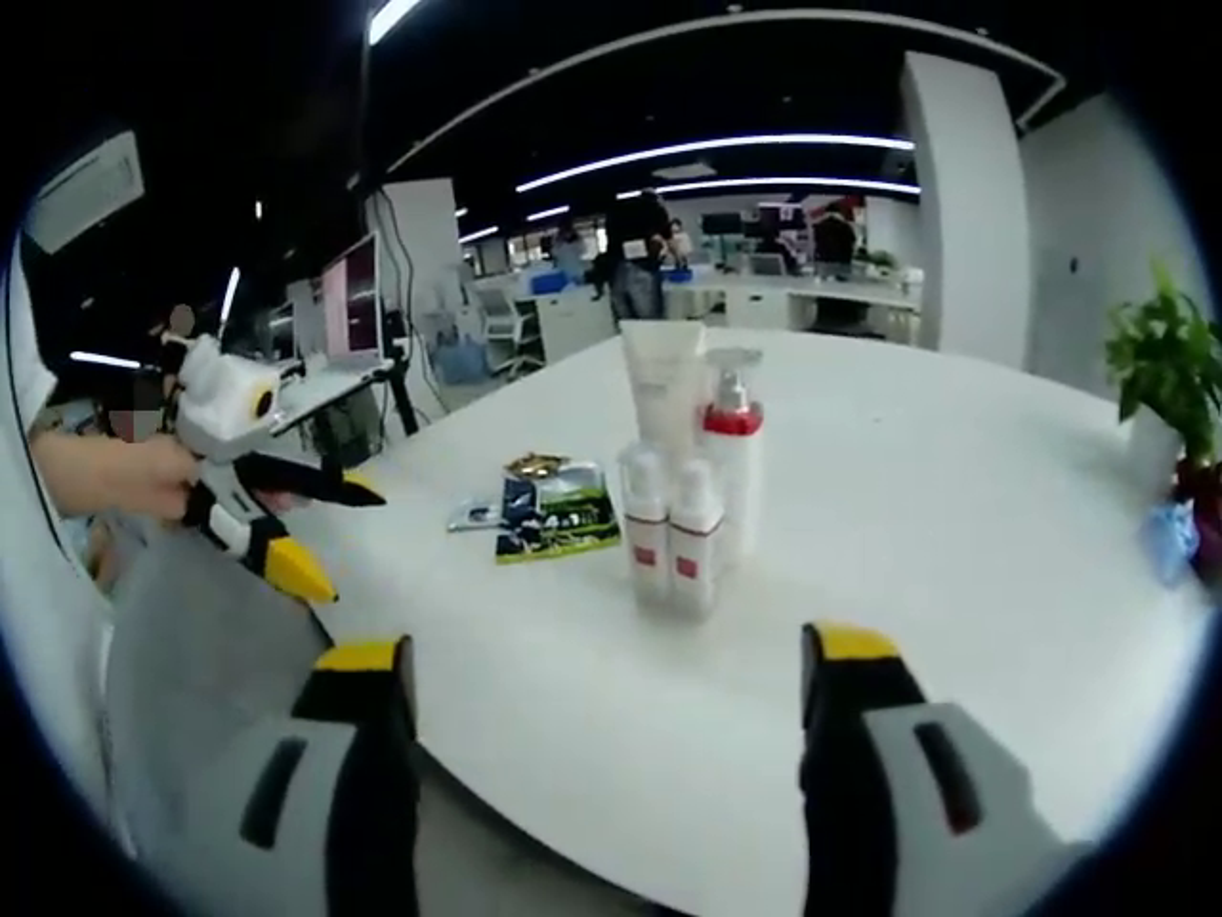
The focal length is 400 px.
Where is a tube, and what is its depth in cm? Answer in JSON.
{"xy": [663, 352], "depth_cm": 25.7}
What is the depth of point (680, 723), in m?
0.191
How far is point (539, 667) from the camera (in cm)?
23.8
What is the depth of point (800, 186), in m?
4.148
